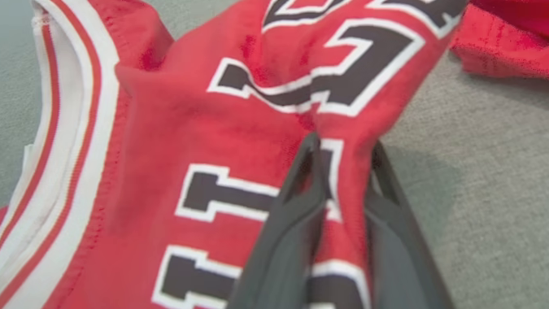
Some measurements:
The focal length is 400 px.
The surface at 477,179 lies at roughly 14.9cm from the camera.
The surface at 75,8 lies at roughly 18.6cm from the camera.
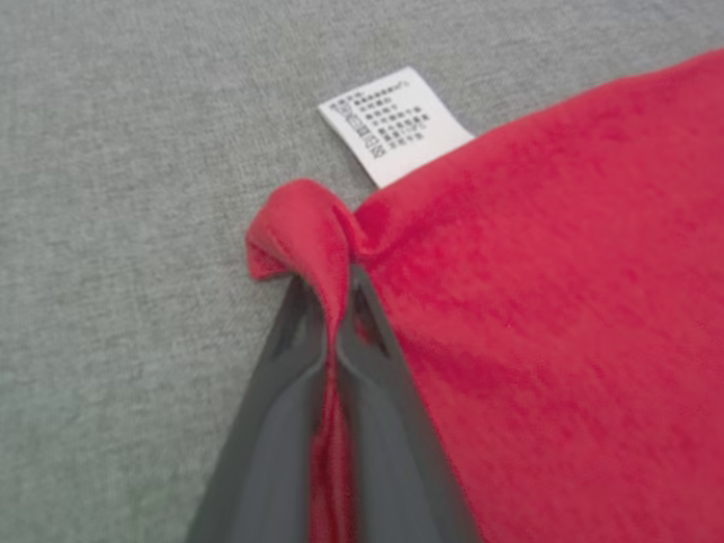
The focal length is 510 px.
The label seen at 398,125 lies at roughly 11.9cm from the camera.
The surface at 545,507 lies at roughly 8.4cm from the camera.
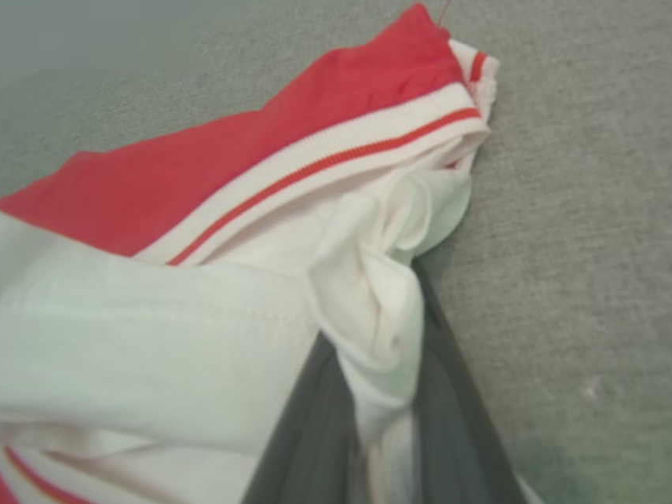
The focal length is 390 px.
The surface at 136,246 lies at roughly 11.6cm from the camera.
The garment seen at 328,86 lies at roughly 11.3cm from the camera.
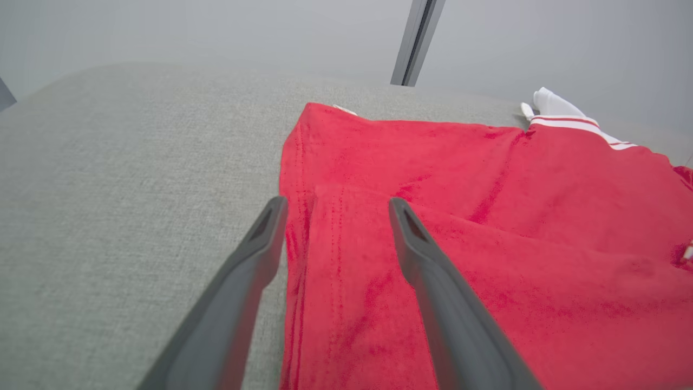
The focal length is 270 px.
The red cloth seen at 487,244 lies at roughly 16.8cm from the camera.
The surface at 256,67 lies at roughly 61.2cm from the camera.
